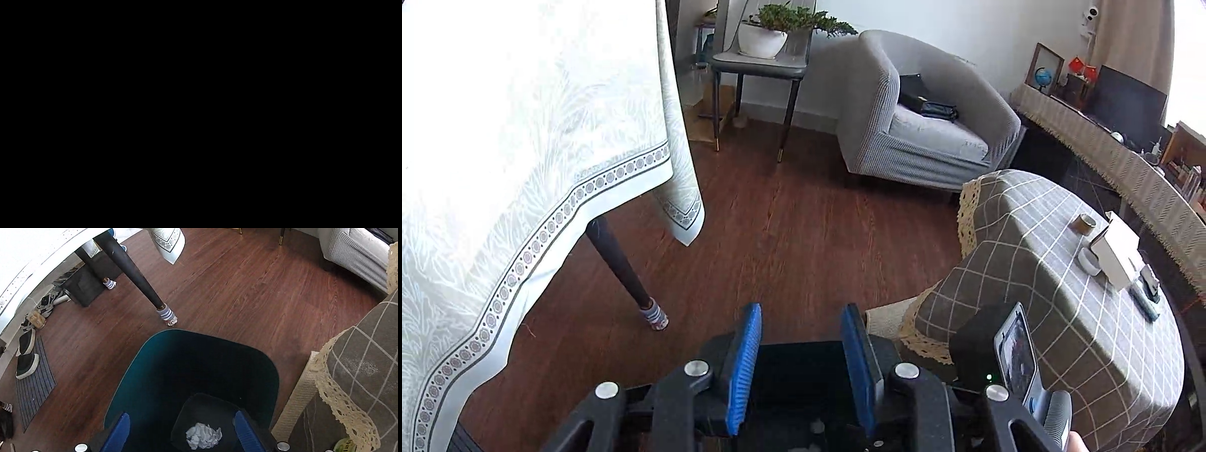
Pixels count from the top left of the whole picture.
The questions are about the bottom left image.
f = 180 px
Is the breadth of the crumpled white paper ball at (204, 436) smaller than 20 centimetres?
yes
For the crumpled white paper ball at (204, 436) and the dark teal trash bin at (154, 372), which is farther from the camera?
I think the crumpled white paper ball.
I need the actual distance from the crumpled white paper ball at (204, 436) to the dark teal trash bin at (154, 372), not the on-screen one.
About 24.6 centimetres, straight-line.
